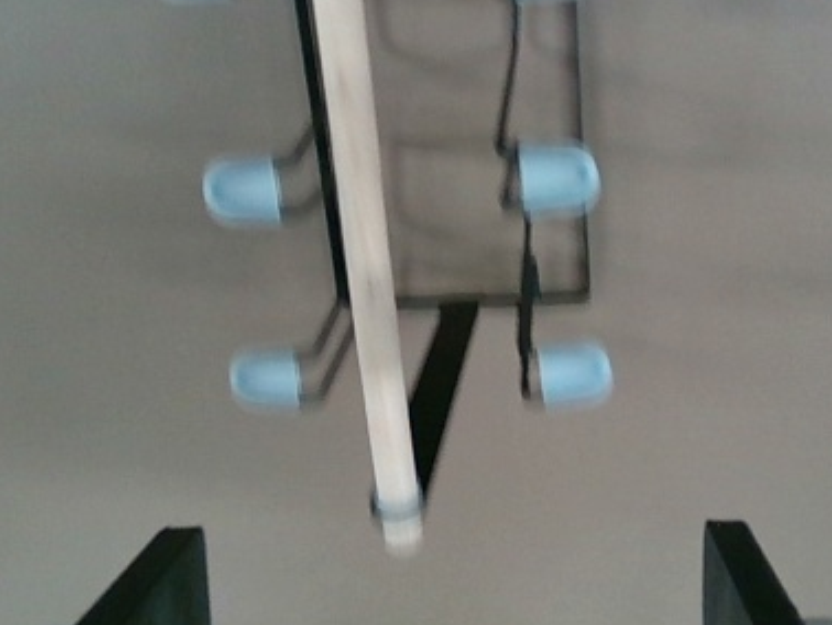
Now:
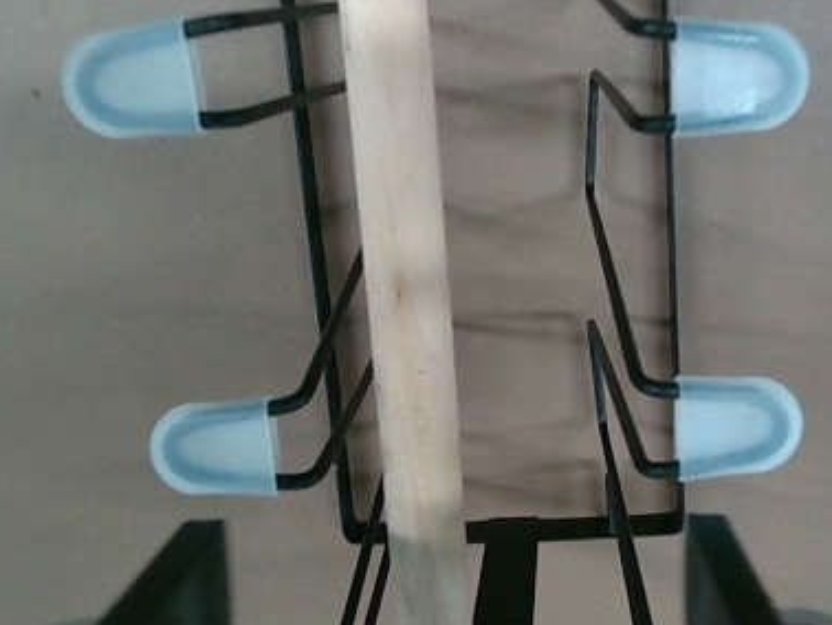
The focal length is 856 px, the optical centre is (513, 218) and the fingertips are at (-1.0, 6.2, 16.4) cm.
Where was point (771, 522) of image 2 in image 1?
[658, 296]
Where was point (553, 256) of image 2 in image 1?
[489, 93]
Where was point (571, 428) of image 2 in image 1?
[504, 224]
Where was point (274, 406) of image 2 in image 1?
[276, 162]
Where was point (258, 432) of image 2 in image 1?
[266, 176]
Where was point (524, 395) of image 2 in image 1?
[470, 199]
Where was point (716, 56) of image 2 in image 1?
out of view
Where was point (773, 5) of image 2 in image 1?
out of view
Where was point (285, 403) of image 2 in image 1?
[283, 161]
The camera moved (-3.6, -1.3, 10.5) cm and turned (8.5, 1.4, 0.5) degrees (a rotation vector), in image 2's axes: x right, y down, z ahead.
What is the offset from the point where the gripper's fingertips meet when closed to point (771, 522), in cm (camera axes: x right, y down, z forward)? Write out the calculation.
Match in image 1: (658, 296)
Lens distortion: small
Corrected for the turn = (658, 296) rotated by (-8.5, -1.4, -0.5) degrees = (641, 425)
Disparity in x = 641 - 771 = -130 px
Pixels from centre = 641 - 513 = 128 px
Depth = (focal length × move right - pixels from centre × move ahead) / disparity = (856 × (-3.6) - 128 × 10.5) / (-130) = (-3081.6 - 1344) / (-130) = -4425.6 / (-130) = 34.0 cm
Right of the camera = (x - centre x) × depth / focal length = (771 - 513) × 34.0 / 856 = 10.2 cm
Down from the camera = (y - centre y) × depth / focal length = (522 - 218) × 34.0 / 856 = 12.1 cm
Offset = (right, down, depth) - fingertips = (10.2, 12.1, 34.0) - (-1.0, 6.2, 16.4) = (11.2, 5.9, 17.6) cm
If I closed now, would that point be between the fingertips? no
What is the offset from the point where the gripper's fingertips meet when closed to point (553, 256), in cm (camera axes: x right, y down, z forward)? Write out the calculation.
Match in image 1: (489, 93)
Lens distortion: small
Corrected for the turn = (489, 93) rotated by (-8.5, -1.4, -0.5) degrees = (468, 221)
Disparity in x = 468 - 553 = -85 px
Pixels from centre = 468 - 513 = -45 px
Depth = (focal length × move right - pixels from centre × move ahead) / disparity = (856 × (-3.6) - (-45) × 10.5) / (-85) = (-3081.6 - (-472.5)) / (-85) = -2609.1 / (-85) = 30.7 cm
Right of the camera = (x - centre x) × depth / focal length = (553 - 513) × 30.7 / 856 = 1.4 cm
Down from the camera = (y - centre y) × depth / focal length = (256 - 218) × 30.7 / 856 = 1.4 cm
Offset = (right, down, depth) - fingertips = (1.4, 1.4, 30.7) - (-1.0, 6.2, 16.4) = (2.4, -4.8, 14.3) cm
If I closed now, would that point be between the fingertips? no
